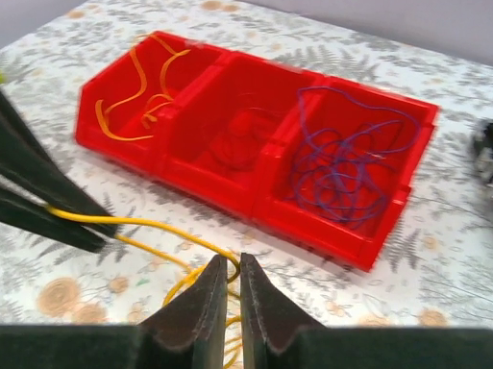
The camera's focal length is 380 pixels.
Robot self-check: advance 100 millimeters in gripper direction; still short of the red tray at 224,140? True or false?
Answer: true
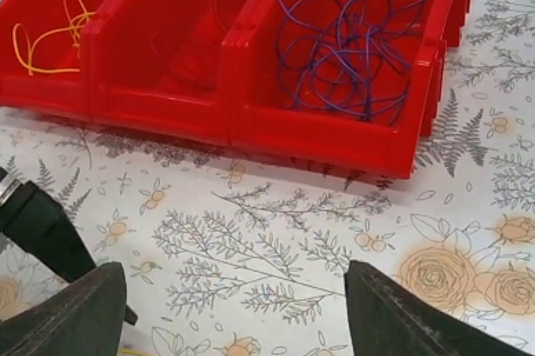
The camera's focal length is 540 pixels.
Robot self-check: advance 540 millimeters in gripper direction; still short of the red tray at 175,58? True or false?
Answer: false
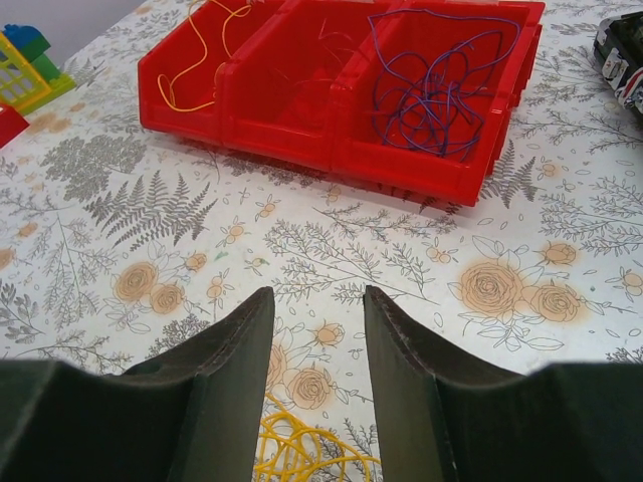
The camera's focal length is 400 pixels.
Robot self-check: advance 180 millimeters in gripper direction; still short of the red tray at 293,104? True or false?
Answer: true
